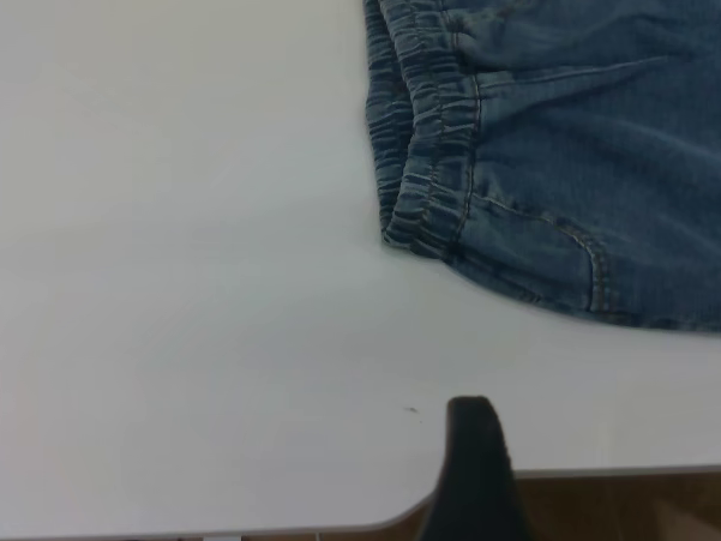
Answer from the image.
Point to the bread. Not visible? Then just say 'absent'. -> absent
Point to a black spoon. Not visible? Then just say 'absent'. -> absent
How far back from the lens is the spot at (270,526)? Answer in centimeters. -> about 36 centimetres
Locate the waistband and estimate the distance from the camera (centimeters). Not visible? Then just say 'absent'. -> (424,142), 42 centimetres
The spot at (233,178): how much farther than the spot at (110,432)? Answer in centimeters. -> about 7 centimetres
